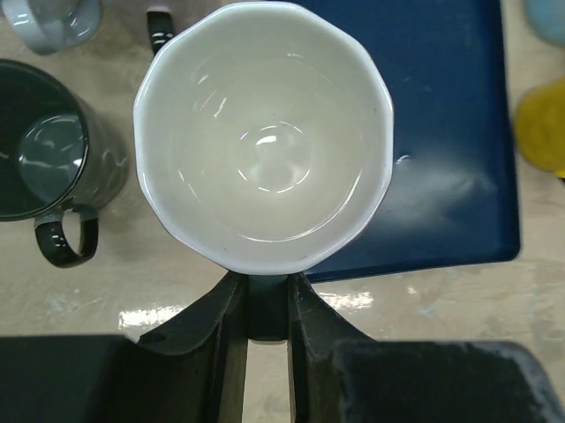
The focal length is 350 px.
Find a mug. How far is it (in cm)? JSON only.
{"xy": [64, 162], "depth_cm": 26.9}
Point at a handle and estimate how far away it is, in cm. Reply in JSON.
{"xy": [56, 248], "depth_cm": 20.2}
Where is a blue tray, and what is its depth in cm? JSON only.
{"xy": [448, 211], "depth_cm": 31.7}
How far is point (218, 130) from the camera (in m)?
0.117
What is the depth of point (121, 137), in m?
0.279
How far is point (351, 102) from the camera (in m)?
0.110
